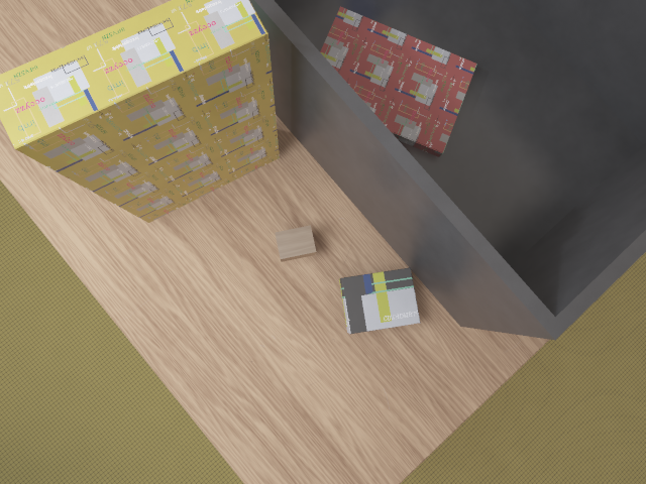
**Let me check the distance from the box at [150, 105] to point [424, 277]. In centimetres, please. Number only.**
39

**How far is the book at [400, 79] from point [67, 194] (centimetres)? Number only.**
48

**What's the distance to the box at [150, 105] from the camera position (centimetres)? Number only.**
34

**From this vantage point, how far off is point [67, 194] (centimetres)? Number only.**
59

**The block at [295, 243] closer than 100 cm to the lens? Answer yes or no.**
Yes.

**How far off is the book at [400, 79] from whoever took this picture (centimetres)? Number only.**
62

**How far apart, point to point, are point [551, 13] and point [384, 303] (centimetres)? Number only.**
47

**What's the distance to point [384, 303] from the camera position (centimetres)? Number only.**
57

